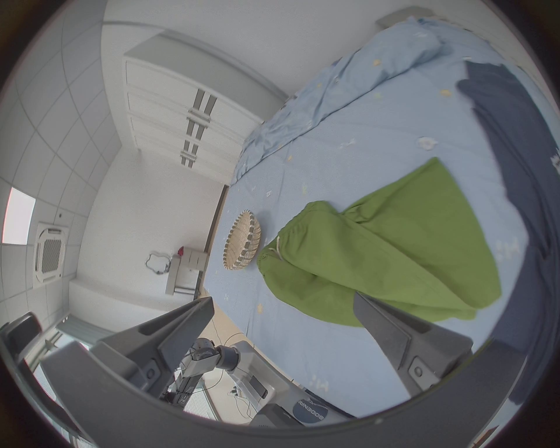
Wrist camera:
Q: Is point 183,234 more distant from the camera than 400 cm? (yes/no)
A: No.
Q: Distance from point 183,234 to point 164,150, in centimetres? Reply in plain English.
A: About 184.8 cm, straight-line.
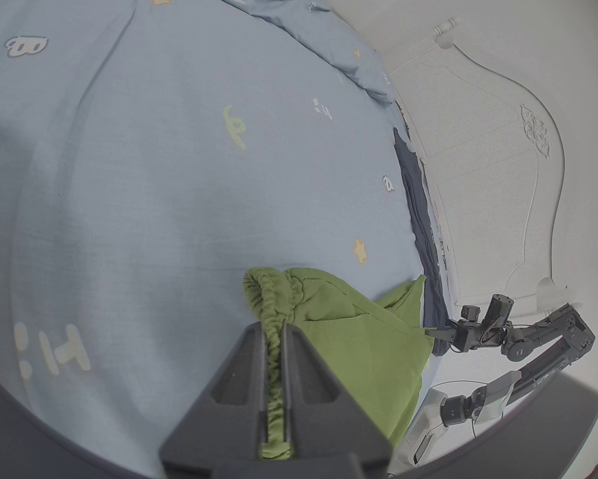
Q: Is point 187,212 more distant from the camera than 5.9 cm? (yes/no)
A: Yes.
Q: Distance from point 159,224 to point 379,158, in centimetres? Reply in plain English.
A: About 47.2 cm, straight-line.
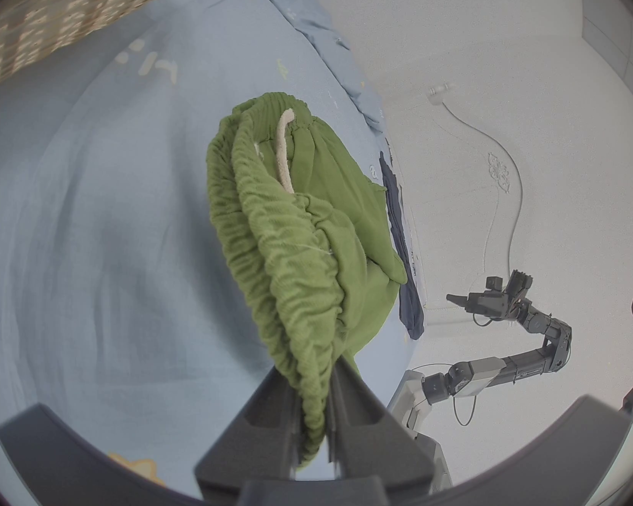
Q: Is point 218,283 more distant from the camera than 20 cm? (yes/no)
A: No.
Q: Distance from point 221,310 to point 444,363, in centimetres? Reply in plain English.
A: About 98.8 cm, straight-line.
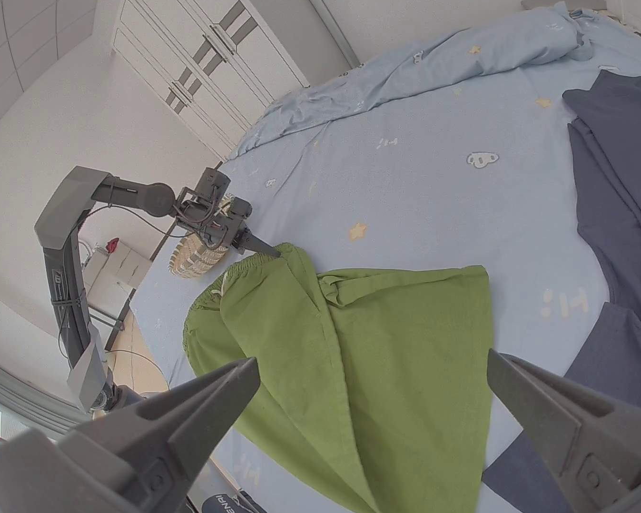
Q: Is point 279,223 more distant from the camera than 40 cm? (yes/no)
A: Yes.
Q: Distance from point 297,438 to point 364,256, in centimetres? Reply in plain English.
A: About 25.6 cm, straight-line.
